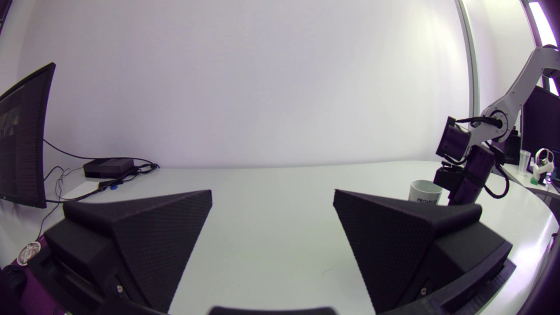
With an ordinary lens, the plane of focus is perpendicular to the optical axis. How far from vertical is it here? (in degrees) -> 15
